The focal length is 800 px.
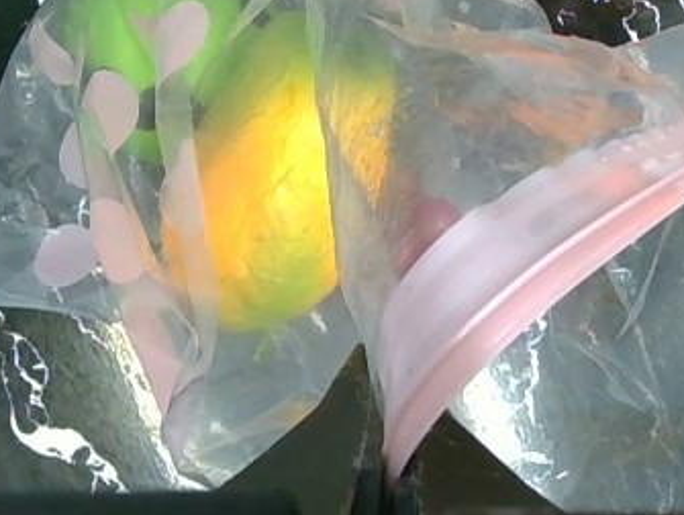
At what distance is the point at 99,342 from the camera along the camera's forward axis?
0.36 m

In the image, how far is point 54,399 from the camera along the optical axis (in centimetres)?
36.0

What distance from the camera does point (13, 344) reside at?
0.36 meters

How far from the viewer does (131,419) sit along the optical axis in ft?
1.19

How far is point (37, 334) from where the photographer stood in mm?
358

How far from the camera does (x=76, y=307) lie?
13.63 inches

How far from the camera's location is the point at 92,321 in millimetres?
358
